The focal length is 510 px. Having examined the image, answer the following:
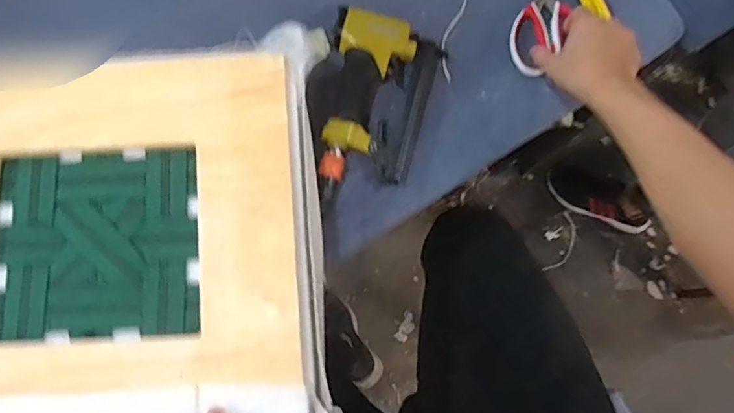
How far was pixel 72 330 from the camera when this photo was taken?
1.700 feet

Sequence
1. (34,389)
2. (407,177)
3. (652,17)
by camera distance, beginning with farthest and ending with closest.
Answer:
(652,17) > (407,177) > (34,389)

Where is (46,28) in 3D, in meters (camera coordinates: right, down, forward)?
(-0.392, -0.218, 0.612)

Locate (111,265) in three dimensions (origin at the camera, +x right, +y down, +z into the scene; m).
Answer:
(-0.274, 0.063, 0.534)

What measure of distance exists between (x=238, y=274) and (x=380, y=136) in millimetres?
236

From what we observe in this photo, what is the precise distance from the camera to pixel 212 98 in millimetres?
560

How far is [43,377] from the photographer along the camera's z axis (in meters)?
0.49

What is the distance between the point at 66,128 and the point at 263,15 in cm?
29.9

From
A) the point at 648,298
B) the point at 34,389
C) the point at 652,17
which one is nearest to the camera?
the point at 34,389

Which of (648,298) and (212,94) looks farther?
(648,298)

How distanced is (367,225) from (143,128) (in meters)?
0.28

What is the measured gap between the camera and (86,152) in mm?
560

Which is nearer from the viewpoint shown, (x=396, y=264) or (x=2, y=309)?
(x=2, y=309)

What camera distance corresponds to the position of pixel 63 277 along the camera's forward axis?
1.745 feet

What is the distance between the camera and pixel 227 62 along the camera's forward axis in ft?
1.87

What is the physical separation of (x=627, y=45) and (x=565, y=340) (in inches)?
13.23

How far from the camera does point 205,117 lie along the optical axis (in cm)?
55.5

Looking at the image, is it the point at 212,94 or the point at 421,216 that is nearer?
the point at 212,94

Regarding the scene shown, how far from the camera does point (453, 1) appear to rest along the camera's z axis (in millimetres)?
683

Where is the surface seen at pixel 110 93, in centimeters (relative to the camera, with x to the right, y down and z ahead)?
(-28.9, -12.8, 56.6)

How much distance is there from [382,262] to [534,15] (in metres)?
0.83

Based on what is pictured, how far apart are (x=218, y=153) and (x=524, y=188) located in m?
1.08

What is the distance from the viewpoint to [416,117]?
644 mm
